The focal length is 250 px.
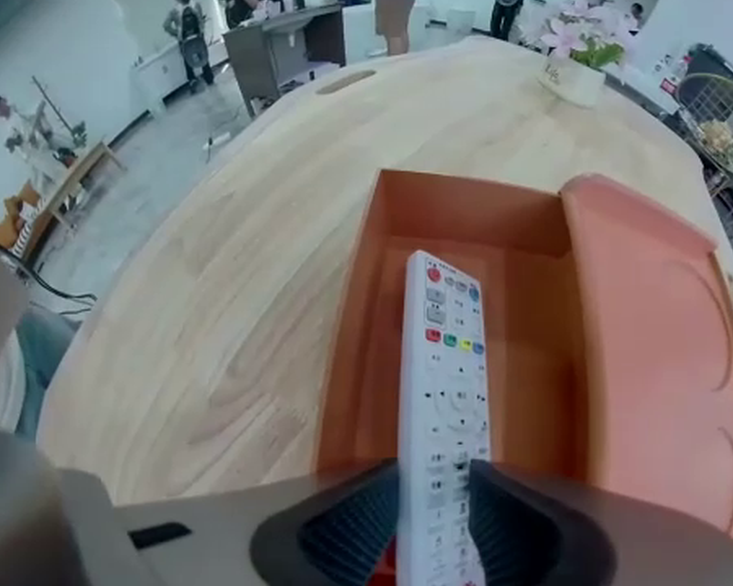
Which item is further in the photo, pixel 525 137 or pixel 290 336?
pixel 525 137

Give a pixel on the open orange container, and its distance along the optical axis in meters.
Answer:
[355,331], 0.128 meters

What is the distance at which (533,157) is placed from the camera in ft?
0.751

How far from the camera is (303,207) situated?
221 millimetres

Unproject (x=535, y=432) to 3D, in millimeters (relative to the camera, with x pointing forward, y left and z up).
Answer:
(108, -98, -82)

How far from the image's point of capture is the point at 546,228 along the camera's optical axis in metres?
0.134

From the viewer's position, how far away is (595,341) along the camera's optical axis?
0.234 feet

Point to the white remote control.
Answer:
[442, 411]

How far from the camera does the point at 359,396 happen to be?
13.6 centimetres

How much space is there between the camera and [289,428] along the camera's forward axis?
0.456ft

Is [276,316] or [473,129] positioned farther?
[473,129]

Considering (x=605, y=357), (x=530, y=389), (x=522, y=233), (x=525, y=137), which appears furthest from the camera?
(x=525, y=137)

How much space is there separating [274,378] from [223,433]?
0.052m

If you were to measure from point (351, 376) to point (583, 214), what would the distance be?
15.2cm

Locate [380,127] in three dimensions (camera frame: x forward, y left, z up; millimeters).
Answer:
(270, -7, 190)

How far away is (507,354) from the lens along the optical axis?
5.22 inches

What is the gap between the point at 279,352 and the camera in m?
0.163

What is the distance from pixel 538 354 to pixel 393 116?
308 mm

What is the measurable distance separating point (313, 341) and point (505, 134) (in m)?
0.312
